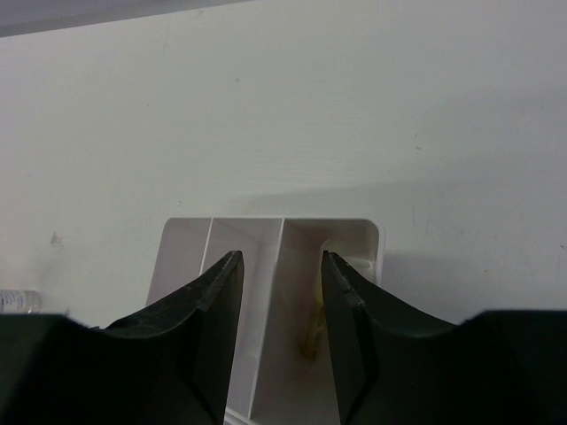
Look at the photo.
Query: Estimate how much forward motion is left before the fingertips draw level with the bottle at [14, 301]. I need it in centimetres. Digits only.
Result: 6.0
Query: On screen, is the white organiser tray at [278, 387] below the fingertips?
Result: Yes.
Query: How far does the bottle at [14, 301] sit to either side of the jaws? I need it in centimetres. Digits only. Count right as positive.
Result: -24.2
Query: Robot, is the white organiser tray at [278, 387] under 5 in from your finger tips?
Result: Yes.
